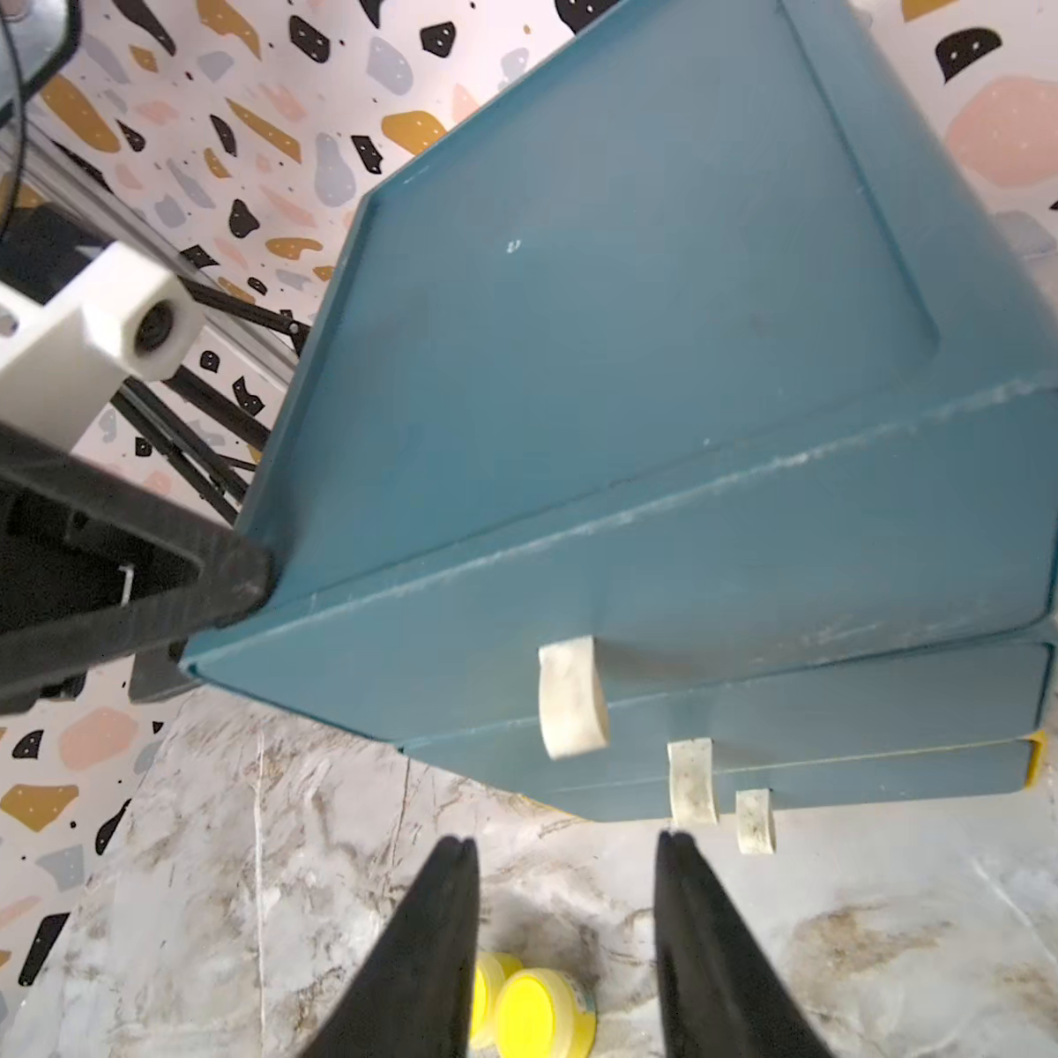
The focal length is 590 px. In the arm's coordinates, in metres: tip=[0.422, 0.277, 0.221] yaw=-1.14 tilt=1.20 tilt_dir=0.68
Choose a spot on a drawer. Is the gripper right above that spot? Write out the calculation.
Drawer: pixel (941, 696)
Where the gripper would land: (848, 963)
Error right in the picture ≈ 0.060 m
Error up in the picture ≈ 0.042 m
Picture right, in the arm's axes = (cos(yaw), sin(yaw)) = (cos(-1.14), sin(-1.14)) = (0.418, -0.909)
Picture up, in the arm's axes = (-sin(yaw), cos(yaw)) = (0.909, 0.418)
Move = error right × picture right + error up × picture up = 0.060 × (0.418, -0.909) + 0.042 × (0.909, 0.418) = (0.063, -0.037) m
Goal = tip + move = (0.422, 0.277) + (0.063, -0.037) = (0.485, 0.240) m
Length of the move = √(0.063² + (-0.037)²) = 0.073 m
Lined up (within 0.02 m)? 0.073 ≥ 0.02, so no
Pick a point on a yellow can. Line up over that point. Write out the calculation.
Yellow can: pixel (547, 1011)
Where the gripper would land: (848, 963)
Error right in the picture ≈ -0.116 m
Error up in the picture ≈ -0.014 m
Picture right, in the arm's axes = (cos(yaw), sin(yaw)) = (cos(-1.14), sin(-1.14)) = (0.418, -0.909)
Picture up, in the arm's axes = (-sin(yaw), cos(yaw)) = (0.909, 0.418)
Move = error right × picture right + error up × picture up = -0.116 × (0.418, -0.909) + (-0.014) × (0.909, 0.418) = (-0.061, 0.100) m
Goal = tip + move = (0.422, 0.277) + (-0.061, 0.100) = (0.361, 0.377) m
Length of the move = √((-0.061)² + 0.100²) = 0.117 m
Lined up already (within 0.02 m)? 0.117 ≥ 0.02, so no
